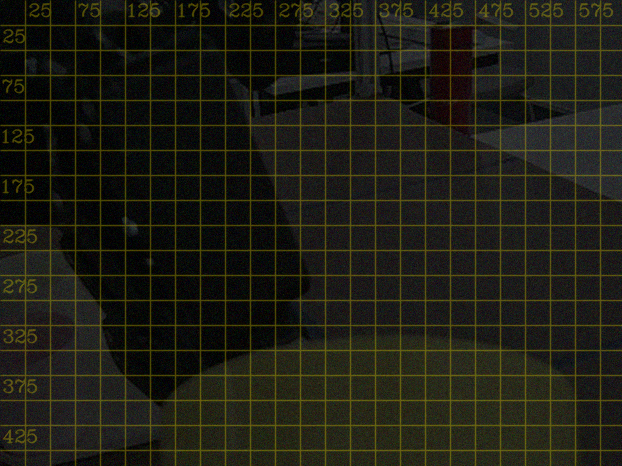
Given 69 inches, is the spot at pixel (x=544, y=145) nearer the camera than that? Yes.
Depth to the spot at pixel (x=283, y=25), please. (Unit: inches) Approx. 10.3 inches.
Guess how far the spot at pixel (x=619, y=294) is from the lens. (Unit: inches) Approx. 27.8 inches.
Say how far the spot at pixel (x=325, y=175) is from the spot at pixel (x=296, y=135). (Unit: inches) Approx. 7.4 inches.
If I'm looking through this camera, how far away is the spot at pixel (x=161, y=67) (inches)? Approx. 6.8 inches.
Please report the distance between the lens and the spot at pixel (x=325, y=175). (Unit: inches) Approx. 41.1 inches.
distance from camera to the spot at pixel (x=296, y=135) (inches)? Approx. 47.8 inches.
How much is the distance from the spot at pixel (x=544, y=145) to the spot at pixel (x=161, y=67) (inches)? Approx. 51.9 inches.
